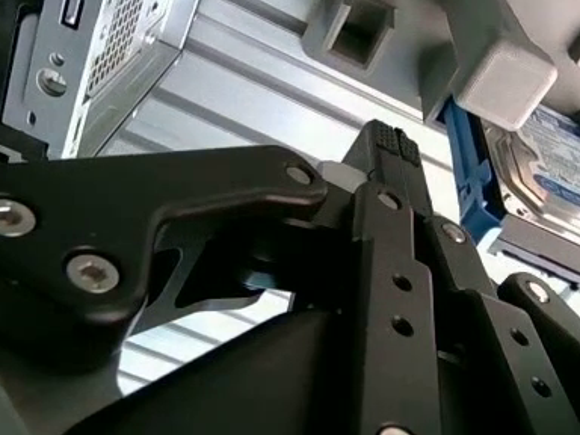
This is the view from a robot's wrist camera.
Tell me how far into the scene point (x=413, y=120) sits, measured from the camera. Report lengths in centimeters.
37.5 cm.
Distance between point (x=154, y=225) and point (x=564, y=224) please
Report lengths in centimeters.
19.6 cm.
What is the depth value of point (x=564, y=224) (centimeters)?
23.3 cm.
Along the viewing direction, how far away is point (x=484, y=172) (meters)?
0.244 m.
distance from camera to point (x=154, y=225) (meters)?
0.087 m.
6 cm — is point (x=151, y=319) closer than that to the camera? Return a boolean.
False
